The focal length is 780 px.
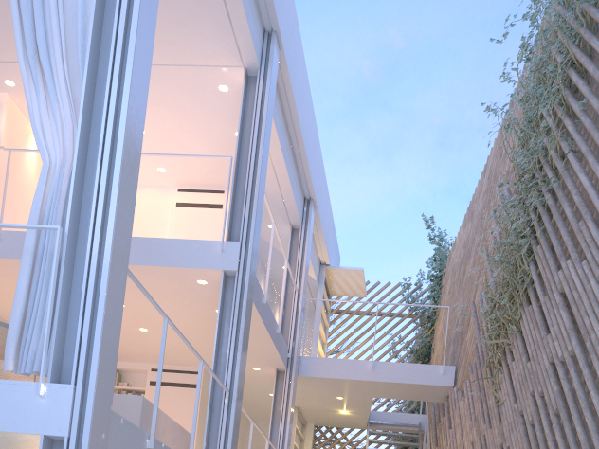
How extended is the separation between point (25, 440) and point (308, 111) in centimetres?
413

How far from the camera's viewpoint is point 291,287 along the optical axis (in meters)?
6.62

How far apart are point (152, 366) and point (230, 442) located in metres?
2.50

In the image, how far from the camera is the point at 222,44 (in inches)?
196

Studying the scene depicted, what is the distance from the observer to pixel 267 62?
5156 mm

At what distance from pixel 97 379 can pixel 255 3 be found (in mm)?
2982

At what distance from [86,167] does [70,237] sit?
0.26 metres

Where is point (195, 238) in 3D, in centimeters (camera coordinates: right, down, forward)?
(-77, 11, 624)

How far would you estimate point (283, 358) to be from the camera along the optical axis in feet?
20.1

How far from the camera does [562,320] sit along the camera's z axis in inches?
129

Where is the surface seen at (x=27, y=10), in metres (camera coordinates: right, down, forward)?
(-0.92, -0.66, 3.16)

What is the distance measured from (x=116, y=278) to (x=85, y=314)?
0.17 m

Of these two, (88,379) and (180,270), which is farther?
(180,270)

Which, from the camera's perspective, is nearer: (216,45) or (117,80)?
(117,80)

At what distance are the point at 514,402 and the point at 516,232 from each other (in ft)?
3.26

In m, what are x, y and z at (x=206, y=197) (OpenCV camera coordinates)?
(-0.69, -0.17, 6.37)

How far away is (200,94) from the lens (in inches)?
213

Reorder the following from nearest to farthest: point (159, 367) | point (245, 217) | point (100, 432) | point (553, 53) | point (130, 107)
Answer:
point (100, 432)
point (130, 107)
point (159, 367)
point (553, 53)
point (245, 217)

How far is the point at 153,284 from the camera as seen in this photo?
4.94m

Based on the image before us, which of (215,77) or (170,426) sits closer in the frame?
(170,426)

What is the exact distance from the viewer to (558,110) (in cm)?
405

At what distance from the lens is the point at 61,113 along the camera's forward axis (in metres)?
3.01

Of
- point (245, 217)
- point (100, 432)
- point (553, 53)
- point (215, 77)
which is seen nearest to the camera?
point (100, 432)
